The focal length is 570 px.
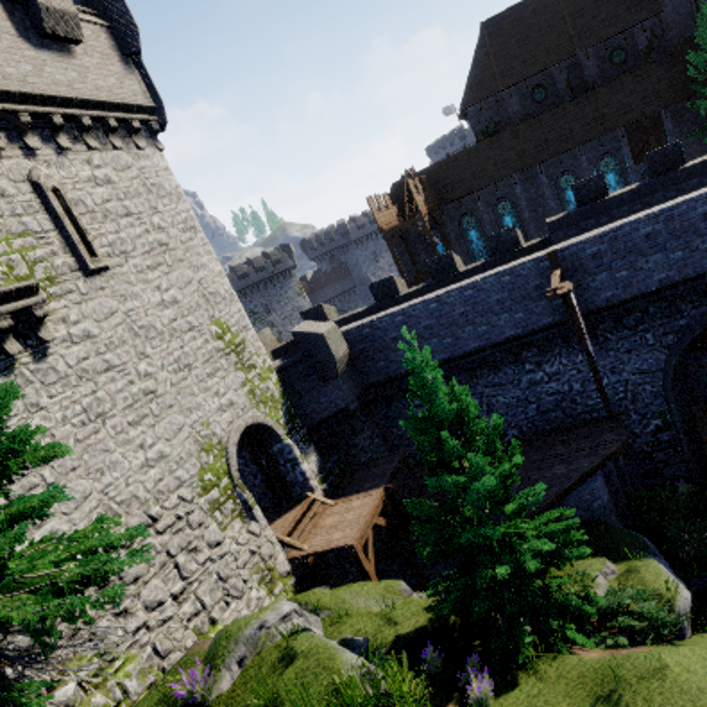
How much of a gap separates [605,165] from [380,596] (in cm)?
3719

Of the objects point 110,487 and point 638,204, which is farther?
point 638,204

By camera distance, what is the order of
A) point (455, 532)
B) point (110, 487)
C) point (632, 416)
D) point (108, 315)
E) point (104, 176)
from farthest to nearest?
1. point (632, 416)
2. point (104, 176)
3. point (108, 315)
4. point (110, 487)
5. point (455, 532)

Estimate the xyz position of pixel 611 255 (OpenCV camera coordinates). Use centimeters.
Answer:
(918, -347, 1949)

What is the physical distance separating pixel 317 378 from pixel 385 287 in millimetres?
6912

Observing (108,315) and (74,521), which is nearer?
(74,521)

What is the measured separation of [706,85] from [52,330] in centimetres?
4064

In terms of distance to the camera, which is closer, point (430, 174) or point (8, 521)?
point (8, 521)

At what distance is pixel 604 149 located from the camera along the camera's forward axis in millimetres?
40463

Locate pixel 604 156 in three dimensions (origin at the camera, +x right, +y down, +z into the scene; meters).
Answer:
(18.39, -14.29, 40.61)

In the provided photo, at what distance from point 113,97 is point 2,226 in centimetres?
631

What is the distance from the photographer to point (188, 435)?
1688 centimetres

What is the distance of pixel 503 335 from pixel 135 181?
528 inches

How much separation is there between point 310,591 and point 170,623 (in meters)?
4.55

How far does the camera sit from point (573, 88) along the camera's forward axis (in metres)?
42.6

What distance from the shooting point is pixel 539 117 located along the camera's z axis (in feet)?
140

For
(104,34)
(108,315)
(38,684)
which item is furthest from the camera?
(104,34)

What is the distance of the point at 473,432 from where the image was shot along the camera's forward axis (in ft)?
41.3

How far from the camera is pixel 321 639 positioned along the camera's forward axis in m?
10.2

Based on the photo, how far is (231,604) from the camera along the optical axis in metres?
15.2

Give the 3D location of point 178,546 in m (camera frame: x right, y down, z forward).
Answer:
(-4.29, 4.88, 14.77)

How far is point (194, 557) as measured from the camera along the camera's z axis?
592 inches

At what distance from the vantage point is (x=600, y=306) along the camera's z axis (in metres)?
20.1
